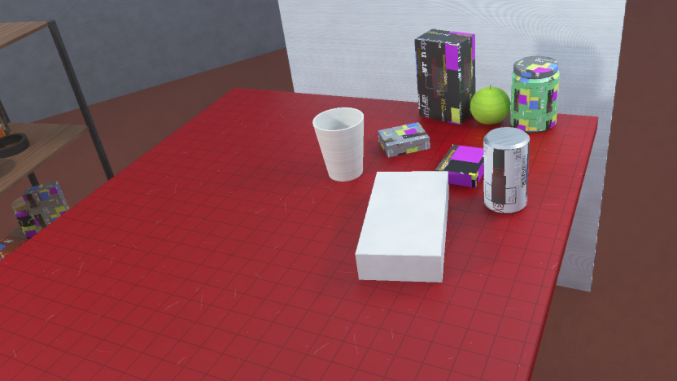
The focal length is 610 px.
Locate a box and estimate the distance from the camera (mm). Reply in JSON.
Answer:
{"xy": [404, 139], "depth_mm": 1143}

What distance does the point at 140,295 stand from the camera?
900 millimetres

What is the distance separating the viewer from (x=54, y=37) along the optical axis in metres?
1.560

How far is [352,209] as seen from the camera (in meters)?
1.017

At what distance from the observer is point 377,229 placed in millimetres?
881

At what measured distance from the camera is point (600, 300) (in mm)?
1719

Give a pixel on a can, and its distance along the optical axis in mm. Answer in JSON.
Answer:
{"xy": [506, 169], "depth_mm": 904}

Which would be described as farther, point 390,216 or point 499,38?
point 499,38

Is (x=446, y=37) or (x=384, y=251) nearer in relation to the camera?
(x=384, y=251)

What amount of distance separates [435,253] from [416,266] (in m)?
0.034

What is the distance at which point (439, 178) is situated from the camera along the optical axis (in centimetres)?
97.3

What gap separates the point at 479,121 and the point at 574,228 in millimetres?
642

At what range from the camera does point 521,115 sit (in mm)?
1141

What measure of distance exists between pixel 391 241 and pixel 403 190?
0.130 metres

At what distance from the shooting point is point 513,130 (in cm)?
92.2

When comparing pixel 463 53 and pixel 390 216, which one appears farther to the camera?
pixel 463 53

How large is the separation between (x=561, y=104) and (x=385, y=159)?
595mm

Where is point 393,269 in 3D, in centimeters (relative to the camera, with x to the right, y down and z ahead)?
(7.6, 10.8, 84.3)

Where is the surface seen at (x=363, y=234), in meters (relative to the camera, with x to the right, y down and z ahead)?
(0.036, 0.063, 0.877)
